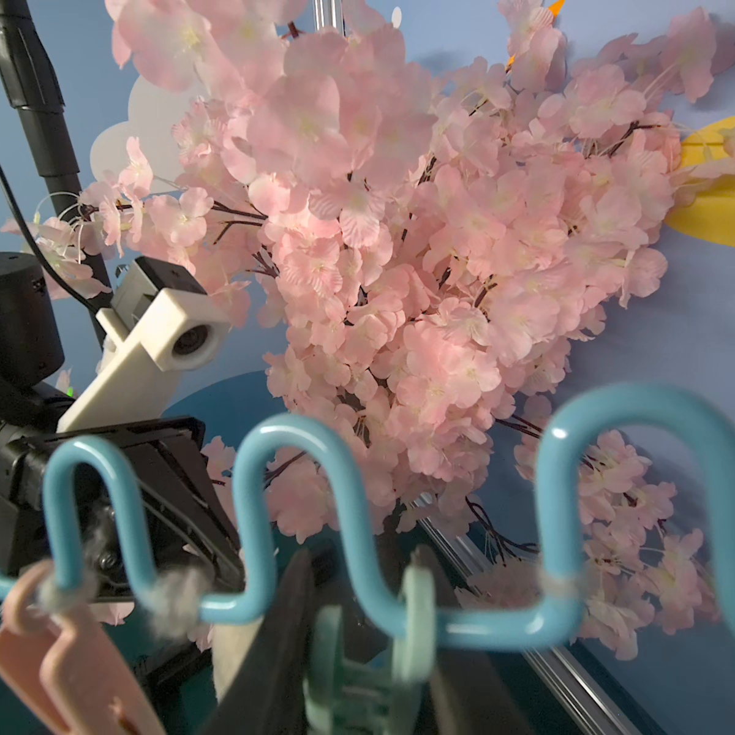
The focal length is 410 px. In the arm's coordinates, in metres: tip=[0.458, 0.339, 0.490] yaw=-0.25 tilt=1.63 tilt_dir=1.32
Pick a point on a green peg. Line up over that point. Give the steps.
Green peg: pixel (362, 668)
Spot straight below the gripper: (356, 578)
Offset right in the picture: about 0.001 m
Offset up in the picture: about -0.021 m
Picture right, in the arm's axes = (cos(yaw), sin(yaw)) = (cos(-0.25), sin(-0.25)) = (0.969, -0.247)
Picture up, in the arm's axes = (-sin(yaw), cos(yaw)) = (0.247, 0.969)
Move = offset right * picture right + offset up * picture up = 0.001 * (0.969, -0.247) + (-0.021) * (0.247, 0.969) = (-0.004, -0.021) m
Goal = tip + move = (0.458, 0.339) + (-0.004, -0.021) = (0.454, 0.318) m
Length of the move = sqrt((-0.004)^2 + (-0.021)^2) = 0.021 m
Already lined up (within 0.02 m)? 0.021 >= 0.02, so no
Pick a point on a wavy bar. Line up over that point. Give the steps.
Wavy bar: pixel (255, 515)
Spot straight below the gripper: (356, 578)
Offset right in the picture: about -0.021 m
Offset up in the picture: about 0.003 m
Picture right, in the arm's axes = (cos(yaw), sin(yaw)) = (cos(-0.25), sin(-0.25)) = (0.969, -0.247)
Picture up, in the arm's axes = (-sin(yaw), cos(yaw)) = (0.247, 0.969)
Move = offset right * picture right + offset up * picture up = -0.021 * (0.969, -0.247) + 0.003 * (0.247, 0.969) = (-0.020, 0.008) m
Goal = tip + move = (0.458, 0.339) + (-0.020, 0.008) = (0.438, 0.347) m
Length of the move = sqrt((-0.020)^2 + 0.008^2) = 0.022 m
Already lined up (within 0.02 m)? 0.022 >= 0.02, so no
